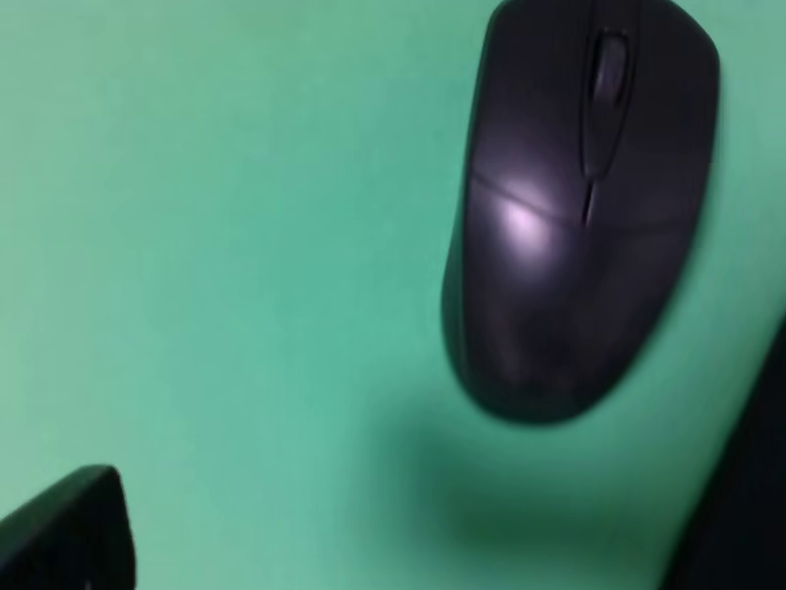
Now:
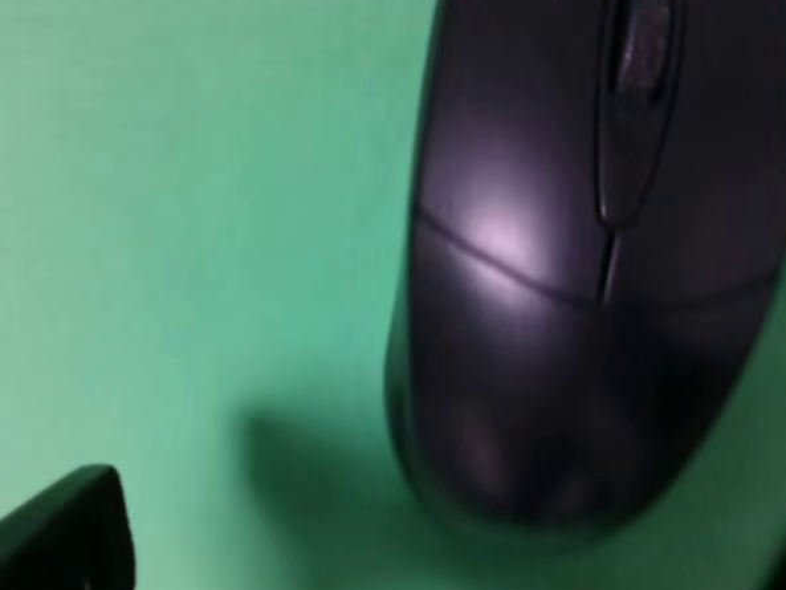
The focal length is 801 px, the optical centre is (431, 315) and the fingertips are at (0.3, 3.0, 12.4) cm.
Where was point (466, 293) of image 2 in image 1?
[501, 222]
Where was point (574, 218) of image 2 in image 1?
[567, 173]
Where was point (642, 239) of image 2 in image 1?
[610, 186]
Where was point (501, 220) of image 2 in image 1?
[523, 175]
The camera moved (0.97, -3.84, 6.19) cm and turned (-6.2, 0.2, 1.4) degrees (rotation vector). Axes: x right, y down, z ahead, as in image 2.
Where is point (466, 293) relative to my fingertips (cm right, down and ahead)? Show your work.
Match in image 1: (501, 222)
Lens distortion: small
Without the rotation = (501, 222) rotated by (6.2, -0.2, -1.4) degrees = (496, 131)
Shift in y = 131 - 293 = -162 px
Pixels from centre = 131 - 315 = -184 px
Depth = (focal length * move down - pixels from centre * move ahead) / shift = (801 * (-3.84) - (-184) * 6.19) / (-162) = (-3075.84 - (-1138.96)) / (-162) = -1936.88 / (-162) = 12.0 cm
Right of the camera = (x - centre x) * depth / focal length = (466 - 431) * 12.0 / 801 = 0.5 cm
Down from the camera = (y - centre y) * depth / focal length = (293 - 315) * 12.0 / 801 = -0.3 cm
Offset = (right, down, depth) - fingertips = (0.5, -0.3, 12.0) - (0.3, 3.0, 12.4) = (0.2, -3.3, -0.4) cm
Between the fingers? no
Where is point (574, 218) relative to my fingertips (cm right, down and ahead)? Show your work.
Match in image 1: (567, 173)
Lens distortion: small
Without the rotation = (567, 173) rotated by (6.2, -0.2, -1.4) degrees = (563, 78)
Shift in y = 78 - 218 = -140 px
Pixels from centre = 78 - 315 = -237 px
Depth = (focal length * move down - pixels from centre * move ahead) / shift = (801 * (-3.84) - (-237) * 6.19) / (-140) = (-3075.84 - (-1467.03)) / (-140) = -1608.81 / (-140) = 11.5 cm
Right of the camera = (x - centre x) * depth / focal length = (574 - 431) * 11.5 / 801 = 2.1 cm
Down from the camera = (y - centre y) * depth / focal length = (218 - 315) * 11.5 / 801 = -1.4 cm
Offset = (right, down, depth) - fingertips = (2.1, -1.4, 11.5) - (0.3, 3.0, 12.4) = (1.8, -4.4, -0.9) cm
Between the fingers? no
